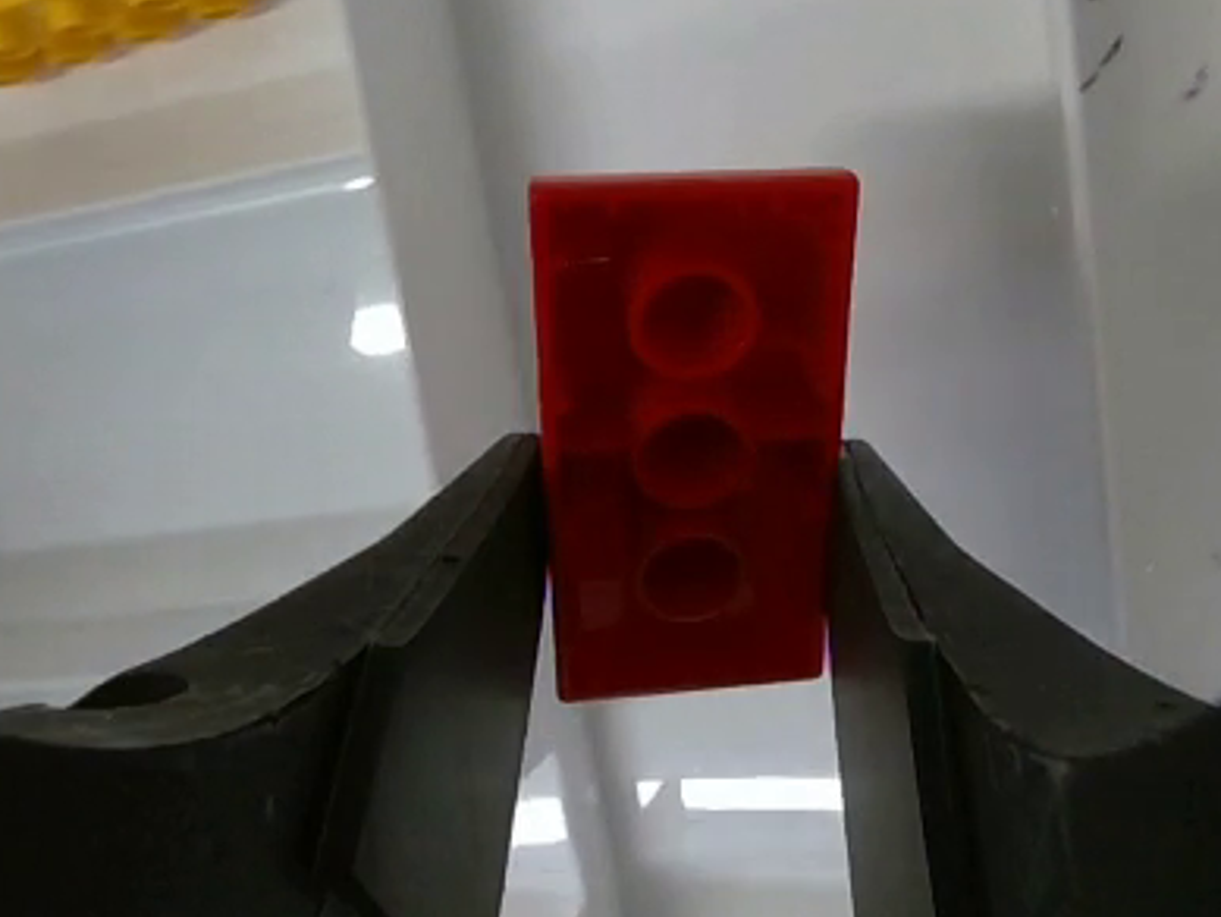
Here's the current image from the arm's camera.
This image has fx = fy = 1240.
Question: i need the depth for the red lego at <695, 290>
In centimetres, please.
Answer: About 12.1 cm.

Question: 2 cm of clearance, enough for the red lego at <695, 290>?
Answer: Nope.

